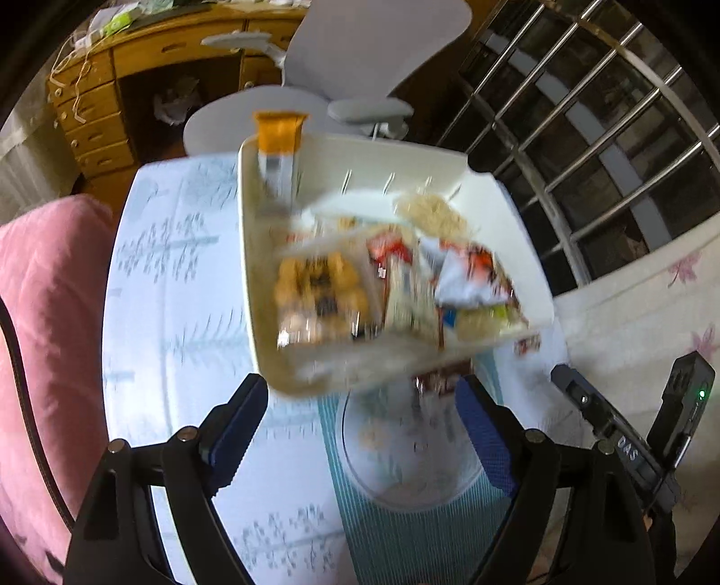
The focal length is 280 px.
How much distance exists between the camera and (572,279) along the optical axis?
42.0cm

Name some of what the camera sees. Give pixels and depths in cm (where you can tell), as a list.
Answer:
- pale printed tablecloth [180, 287]: 24.4 cm
- white plastic bin [252, 279]: 19.4 cm
- pink cushion [41, 287]
- orange-topped oat bar [278, 153]: 23.6 cm

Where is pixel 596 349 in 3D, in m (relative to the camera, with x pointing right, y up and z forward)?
(0.399, -0.075, 0.336)

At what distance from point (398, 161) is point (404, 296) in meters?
0.19

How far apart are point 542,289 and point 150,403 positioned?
1.456 ft

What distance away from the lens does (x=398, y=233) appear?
10.77 inches

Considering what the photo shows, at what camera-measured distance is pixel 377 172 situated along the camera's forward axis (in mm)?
321

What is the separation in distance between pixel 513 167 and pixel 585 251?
25.1 centimetres

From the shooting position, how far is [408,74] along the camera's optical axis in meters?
0.47

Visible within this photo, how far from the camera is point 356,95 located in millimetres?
569

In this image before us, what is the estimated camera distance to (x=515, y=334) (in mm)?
245

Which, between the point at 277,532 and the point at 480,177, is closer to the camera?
the point at 277,532

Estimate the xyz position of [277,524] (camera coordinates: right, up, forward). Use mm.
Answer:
(-77, -208, 195)

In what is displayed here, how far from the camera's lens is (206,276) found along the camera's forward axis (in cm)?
25.7

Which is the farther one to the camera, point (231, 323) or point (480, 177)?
point (480, 177)

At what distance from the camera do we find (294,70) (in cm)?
62.3

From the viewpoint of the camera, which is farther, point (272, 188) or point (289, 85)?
point (289, 85)

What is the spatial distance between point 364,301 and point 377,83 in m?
0.63
